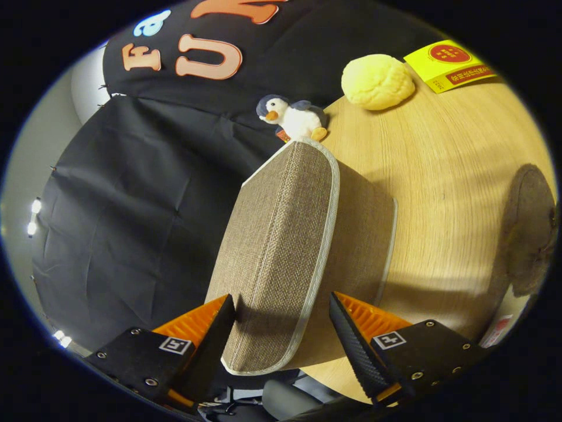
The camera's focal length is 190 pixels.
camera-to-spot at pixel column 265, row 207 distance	17 cm
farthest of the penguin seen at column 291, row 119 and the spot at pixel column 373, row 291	the penguin seen at column 291, row 119
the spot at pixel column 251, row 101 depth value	78 cm
